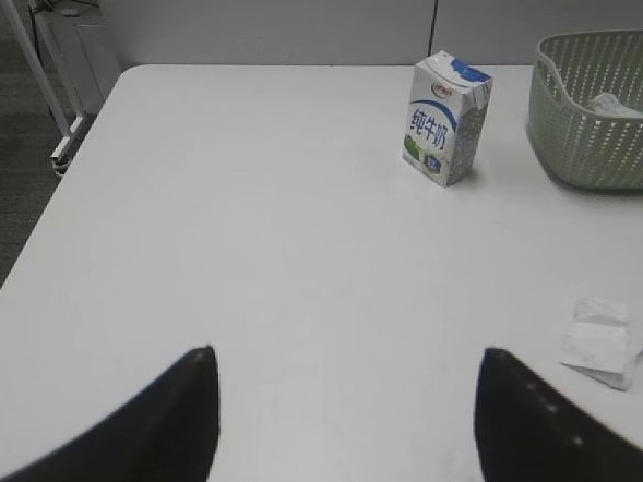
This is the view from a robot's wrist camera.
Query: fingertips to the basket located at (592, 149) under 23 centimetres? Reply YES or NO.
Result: NO
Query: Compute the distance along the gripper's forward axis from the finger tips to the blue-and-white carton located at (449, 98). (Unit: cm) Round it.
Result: 38
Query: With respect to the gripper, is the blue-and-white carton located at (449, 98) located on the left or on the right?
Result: right
